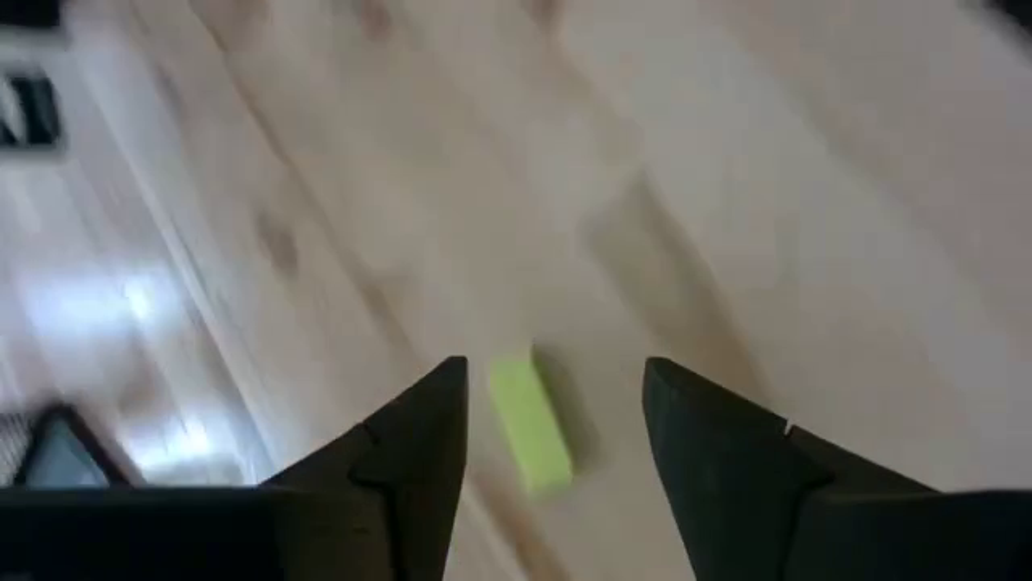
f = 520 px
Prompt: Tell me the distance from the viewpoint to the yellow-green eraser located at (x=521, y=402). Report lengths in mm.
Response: Around 200 mm.

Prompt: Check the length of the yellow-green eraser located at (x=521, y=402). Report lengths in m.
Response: It comes to about 0.053 m.

